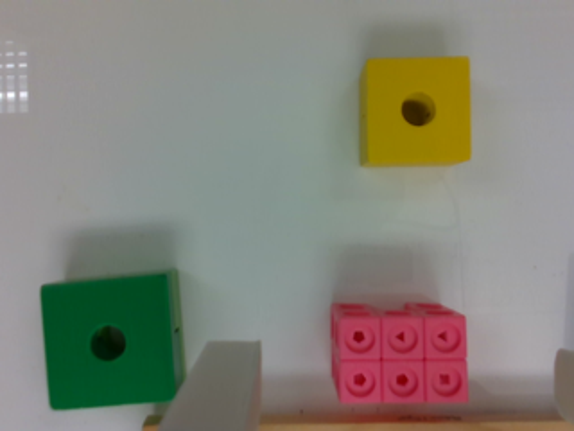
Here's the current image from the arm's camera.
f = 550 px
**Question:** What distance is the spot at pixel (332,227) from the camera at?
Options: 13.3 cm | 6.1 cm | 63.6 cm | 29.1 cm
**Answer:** 29.1 cm

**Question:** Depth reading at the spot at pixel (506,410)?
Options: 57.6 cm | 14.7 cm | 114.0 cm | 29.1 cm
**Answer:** 29.1 cm

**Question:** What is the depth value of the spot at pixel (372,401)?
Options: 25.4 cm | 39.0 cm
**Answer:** 25.4 cm

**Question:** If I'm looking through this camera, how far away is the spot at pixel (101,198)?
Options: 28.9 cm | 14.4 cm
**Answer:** 28.9 cm

